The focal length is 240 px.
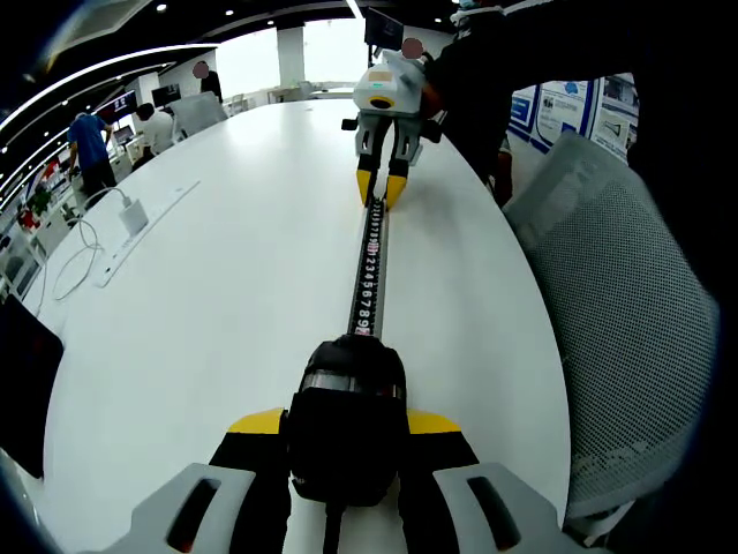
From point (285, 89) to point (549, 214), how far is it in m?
5.613

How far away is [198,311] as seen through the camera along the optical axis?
202 mm

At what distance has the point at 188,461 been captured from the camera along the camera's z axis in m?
0.117

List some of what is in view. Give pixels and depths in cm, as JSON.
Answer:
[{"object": "black tape measure case", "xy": [345, 410], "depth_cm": 7.4}]

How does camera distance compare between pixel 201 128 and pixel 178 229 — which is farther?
pixel 201 128

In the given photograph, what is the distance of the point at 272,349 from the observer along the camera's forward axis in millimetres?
183

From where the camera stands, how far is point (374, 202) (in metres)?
0.302

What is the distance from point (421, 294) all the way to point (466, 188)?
279mm

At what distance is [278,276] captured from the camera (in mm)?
232

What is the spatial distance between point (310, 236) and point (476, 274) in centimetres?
18.9

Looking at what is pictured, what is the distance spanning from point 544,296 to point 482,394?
0.625 feet

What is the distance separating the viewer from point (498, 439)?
0.135 meters

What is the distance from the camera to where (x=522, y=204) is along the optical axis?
303mm

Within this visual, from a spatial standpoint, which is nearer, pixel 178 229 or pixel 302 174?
pixel 178 229

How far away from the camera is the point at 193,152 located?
0.589 m

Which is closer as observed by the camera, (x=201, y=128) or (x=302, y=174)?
(x=302, y=174)

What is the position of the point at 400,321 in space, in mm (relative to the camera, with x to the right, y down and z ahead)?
(39, 25, 202)

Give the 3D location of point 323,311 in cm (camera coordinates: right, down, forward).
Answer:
(-2.6, 1.6, 20.7)
